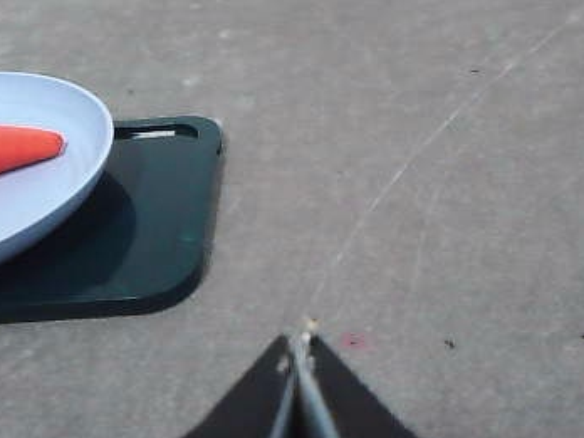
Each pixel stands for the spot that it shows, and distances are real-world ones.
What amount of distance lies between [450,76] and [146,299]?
0.861ft

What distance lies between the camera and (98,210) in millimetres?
376

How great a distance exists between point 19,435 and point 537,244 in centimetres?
22.7

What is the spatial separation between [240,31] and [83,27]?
0.425 feet

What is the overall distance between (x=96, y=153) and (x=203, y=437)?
307 mm

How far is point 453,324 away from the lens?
11.81 inches

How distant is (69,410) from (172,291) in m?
0.065

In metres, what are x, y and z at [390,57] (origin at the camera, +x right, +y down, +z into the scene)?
(0.067, -0.110, 0.515)

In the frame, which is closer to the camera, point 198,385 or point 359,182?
point 198,385

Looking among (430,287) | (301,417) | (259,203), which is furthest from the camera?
(259,203)

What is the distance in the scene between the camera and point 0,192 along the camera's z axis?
387 mm

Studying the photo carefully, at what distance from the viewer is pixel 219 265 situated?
1.122ft

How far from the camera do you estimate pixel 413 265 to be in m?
0.331

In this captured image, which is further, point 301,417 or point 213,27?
point 213,27

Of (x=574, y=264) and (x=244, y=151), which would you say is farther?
(x=244, y=151)

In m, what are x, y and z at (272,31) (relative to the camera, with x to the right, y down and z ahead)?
(-0.015, -0.143, 0.571)

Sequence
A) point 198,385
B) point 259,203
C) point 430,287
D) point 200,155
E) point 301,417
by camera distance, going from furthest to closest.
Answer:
point 200,155, point 259,203, point 430,287, point 198,385, point 301,417

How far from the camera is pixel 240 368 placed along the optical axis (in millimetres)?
291

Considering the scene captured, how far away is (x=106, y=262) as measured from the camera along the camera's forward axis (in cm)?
34.0

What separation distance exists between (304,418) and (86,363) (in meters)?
0.207

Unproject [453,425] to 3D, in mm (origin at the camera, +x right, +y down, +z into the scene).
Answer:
(56, 71, 261)

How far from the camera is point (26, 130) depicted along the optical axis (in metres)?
0.403

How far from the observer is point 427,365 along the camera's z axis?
0.933 ft
